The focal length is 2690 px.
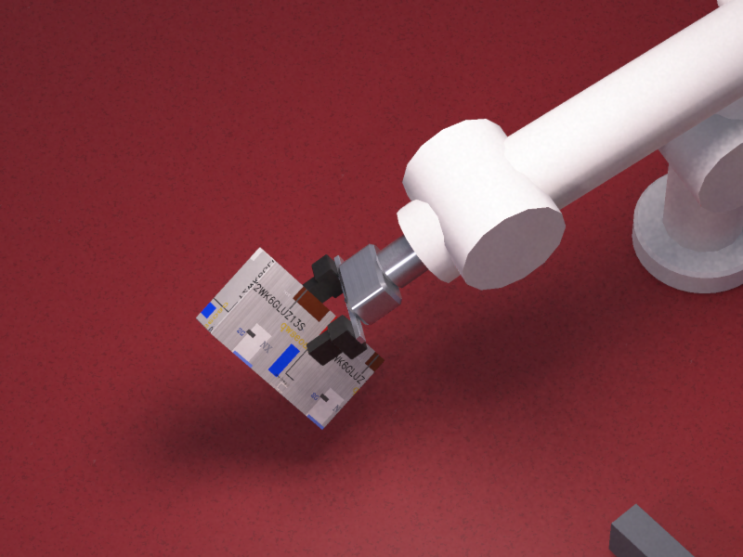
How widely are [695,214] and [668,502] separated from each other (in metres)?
0.298

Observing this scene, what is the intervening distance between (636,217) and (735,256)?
0.111 meters

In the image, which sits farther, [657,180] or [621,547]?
[657,180]

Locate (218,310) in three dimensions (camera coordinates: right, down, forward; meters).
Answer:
(-0.143, 0.030, 2.530)

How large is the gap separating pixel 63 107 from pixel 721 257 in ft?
2.414

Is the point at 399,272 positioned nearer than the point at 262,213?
Yes

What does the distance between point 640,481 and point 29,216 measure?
2.332 ft

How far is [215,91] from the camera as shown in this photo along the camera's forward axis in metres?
2.947

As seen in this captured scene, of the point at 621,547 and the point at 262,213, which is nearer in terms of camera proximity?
the point at 621,547

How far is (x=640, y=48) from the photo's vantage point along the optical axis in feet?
9.740

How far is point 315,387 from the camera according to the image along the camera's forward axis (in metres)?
2.596

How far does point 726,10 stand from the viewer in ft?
8.354

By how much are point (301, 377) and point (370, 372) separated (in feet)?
0.245

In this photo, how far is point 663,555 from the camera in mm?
2540

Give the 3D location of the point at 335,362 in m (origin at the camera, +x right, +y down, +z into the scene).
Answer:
(-0.034, 0.081, 2.595)

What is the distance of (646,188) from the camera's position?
9.237 ft

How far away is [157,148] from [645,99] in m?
0.626

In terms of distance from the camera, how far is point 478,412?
106.17 inches

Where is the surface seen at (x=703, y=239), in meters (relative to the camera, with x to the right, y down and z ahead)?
(0.338, -0.040, 2.745)

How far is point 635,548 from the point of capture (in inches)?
100.39

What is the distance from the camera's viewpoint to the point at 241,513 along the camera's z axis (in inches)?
103.74
